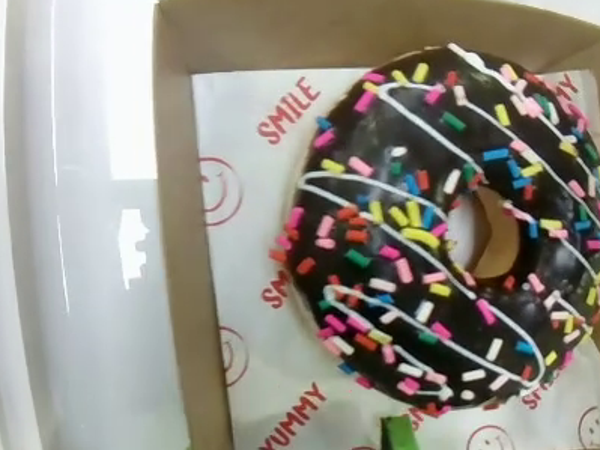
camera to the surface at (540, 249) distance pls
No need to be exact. about 12 cm
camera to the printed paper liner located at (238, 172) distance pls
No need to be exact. about 14 cm
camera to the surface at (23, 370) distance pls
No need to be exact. about 11 cm
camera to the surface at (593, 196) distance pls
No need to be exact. about 12 cm
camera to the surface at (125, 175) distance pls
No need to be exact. about 13 cm
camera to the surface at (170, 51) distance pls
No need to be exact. about 11 cm
